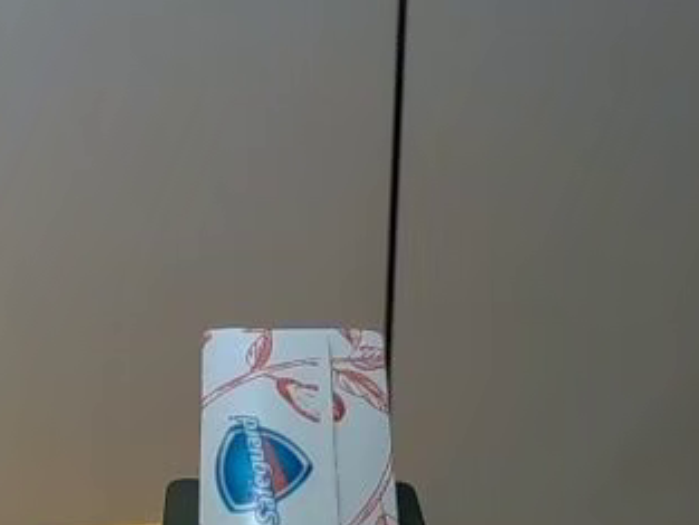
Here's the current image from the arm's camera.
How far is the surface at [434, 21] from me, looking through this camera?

~370 millimetres

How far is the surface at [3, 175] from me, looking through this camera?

~357 millimetres

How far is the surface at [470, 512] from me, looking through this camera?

~455 millimetres

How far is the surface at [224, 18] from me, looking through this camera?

~354 millimetres

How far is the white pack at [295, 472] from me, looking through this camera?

~147 millimetres

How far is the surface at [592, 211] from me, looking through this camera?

~411 millimetres

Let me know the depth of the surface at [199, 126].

~366 millimetres

